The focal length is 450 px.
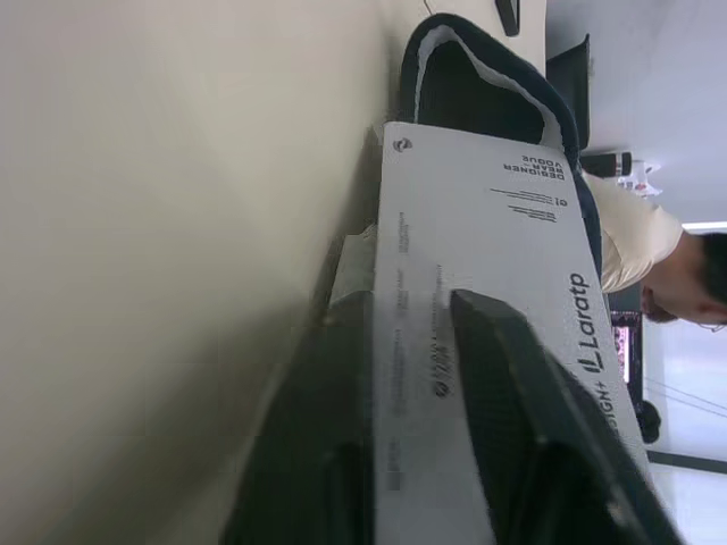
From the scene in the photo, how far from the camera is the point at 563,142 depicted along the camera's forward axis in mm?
163

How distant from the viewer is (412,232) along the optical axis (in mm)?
118

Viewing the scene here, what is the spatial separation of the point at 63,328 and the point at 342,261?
69mm

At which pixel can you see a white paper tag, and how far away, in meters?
[477,283], 0.114 meters

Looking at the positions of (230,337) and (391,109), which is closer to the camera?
(230,337)

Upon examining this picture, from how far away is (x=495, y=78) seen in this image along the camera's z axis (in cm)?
16.3

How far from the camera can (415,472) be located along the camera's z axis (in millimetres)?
83

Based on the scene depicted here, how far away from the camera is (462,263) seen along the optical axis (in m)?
0.12

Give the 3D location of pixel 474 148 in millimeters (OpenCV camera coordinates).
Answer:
(37, -42, 148)

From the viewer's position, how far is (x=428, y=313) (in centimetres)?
10.4

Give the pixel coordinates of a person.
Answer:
(658, 261)

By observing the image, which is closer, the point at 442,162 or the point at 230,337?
the point at 230,337

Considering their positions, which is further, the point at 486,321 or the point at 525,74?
the point at 525,74

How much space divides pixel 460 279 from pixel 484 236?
0.02 metres

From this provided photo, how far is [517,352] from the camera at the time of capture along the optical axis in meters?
0.07

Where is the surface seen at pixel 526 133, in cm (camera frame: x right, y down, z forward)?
(6.2, -5.3, 16.8)

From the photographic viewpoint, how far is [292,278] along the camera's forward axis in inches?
4.07

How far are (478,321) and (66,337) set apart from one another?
0.07 metres
